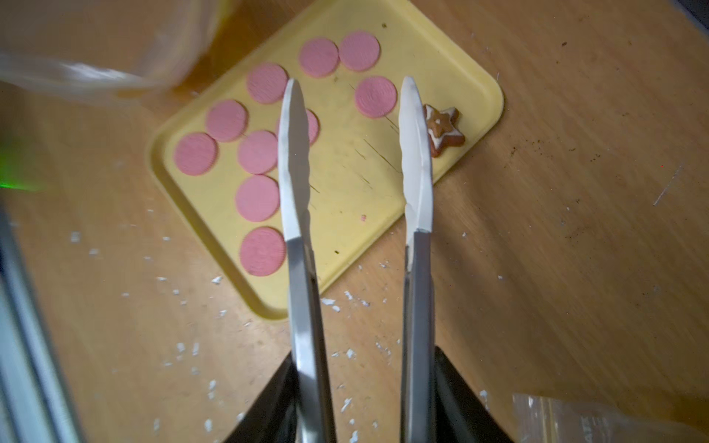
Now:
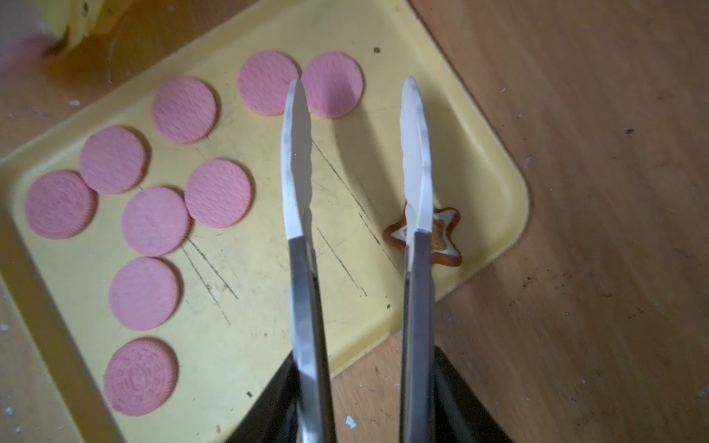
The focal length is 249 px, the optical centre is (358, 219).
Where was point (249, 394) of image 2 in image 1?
[336, 252]
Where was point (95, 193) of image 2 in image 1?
[216, 142]
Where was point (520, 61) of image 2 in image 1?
[481, 15]
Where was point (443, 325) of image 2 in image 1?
[461, 187]
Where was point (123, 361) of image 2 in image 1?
[250, 242]
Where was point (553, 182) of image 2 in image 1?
[518, 84]
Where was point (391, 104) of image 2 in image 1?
[400, 56]
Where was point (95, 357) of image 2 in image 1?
[231, 243]
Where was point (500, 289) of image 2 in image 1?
[496, 157]
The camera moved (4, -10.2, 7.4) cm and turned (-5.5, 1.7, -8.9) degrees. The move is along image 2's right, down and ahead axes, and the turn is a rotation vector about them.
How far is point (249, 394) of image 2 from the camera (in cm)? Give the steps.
Same point in image 1: (336, 252)
Lens distortion: small, but non-square pixels can throw off triangulation
Estimated depth ≈ 15.8 cm
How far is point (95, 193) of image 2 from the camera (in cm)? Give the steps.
Same point in image 1: (216, 142)
Lens distortion: small
Without the rotation = (216, 142) rotated by (5.5, -1.7, 8.9) degrees = (217, 90)
Parallax in x = 217 - 95 = 122 px
Pixels from centre = 217 - 358 = -141 px
Depth = (focal length · move right - pixels from centre · move ahead) / parallax = (249 · 4 - (-141) · 7.4) / 122 = (996 - (-1043.4)) / 122 = 2039.4 / 122 = 16.7 cm
